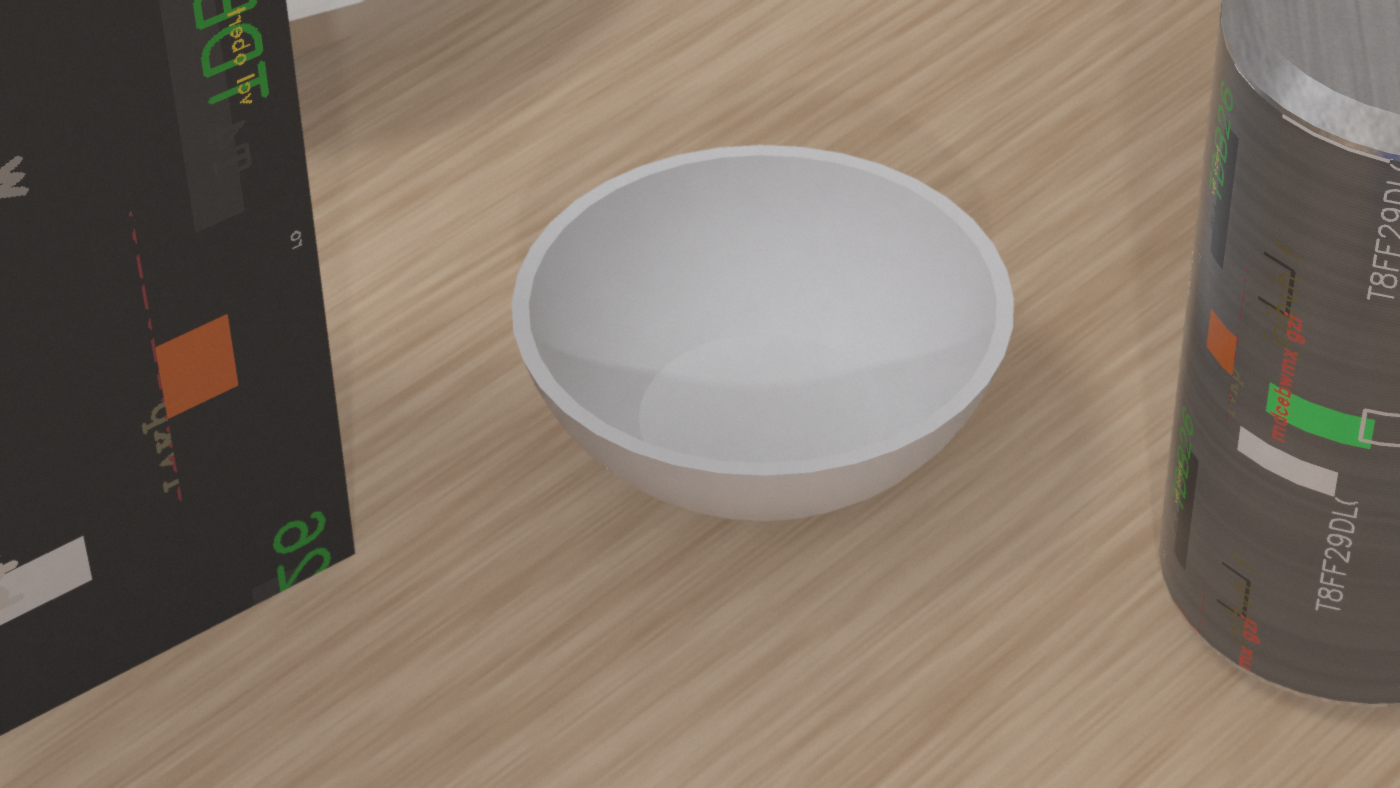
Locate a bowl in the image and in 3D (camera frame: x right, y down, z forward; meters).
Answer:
(762, 327), at (0.012, -0.012, 0.600)

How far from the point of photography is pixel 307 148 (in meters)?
0.649

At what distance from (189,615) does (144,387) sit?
0.173 feet

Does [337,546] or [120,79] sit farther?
[337,546]

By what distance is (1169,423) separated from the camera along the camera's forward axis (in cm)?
58.6

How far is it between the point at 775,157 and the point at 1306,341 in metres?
0.140

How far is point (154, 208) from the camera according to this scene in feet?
1.608

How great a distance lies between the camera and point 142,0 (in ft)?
1.531

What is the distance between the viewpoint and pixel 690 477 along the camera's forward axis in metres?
0.537

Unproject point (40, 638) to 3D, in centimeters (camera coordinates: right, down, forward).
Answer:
(-10.8, 4.0, 52.7)

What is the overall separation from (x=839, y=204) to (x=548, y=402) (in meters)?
0.078

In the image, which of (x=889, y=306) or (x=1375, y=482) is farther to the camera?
(x=889, y=306)

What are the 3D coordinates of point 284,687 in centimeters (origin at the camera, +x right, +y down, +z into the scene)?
(-7.0, 4.9, 54.2)

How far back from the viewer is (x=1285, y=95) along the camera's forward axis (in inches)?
18.22

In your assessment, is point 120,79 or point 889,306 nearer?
point 120,79

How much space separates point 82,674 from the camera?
53.8 cm

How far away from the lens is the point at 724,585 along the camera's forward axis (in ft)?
1.830

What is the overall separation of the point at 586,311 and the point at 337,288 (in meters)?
0.059
